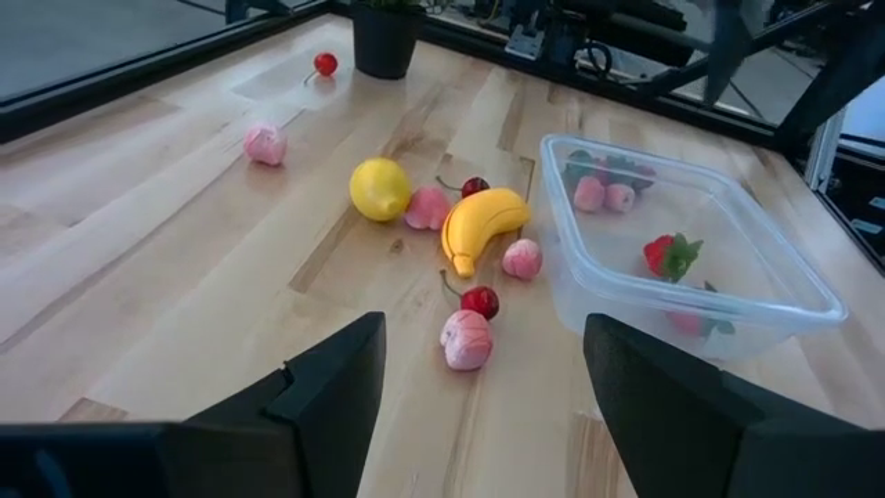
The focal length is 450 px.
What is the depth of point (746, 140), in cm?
82.0
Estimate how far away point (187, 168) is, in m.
0.397
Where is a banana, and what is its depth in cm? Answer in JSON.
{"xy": [486, 226], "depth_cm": 38.5}
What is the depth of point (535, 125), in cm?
62.1
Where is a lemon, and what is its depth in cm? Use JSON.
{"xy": [378, 188], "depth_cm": 37.8}
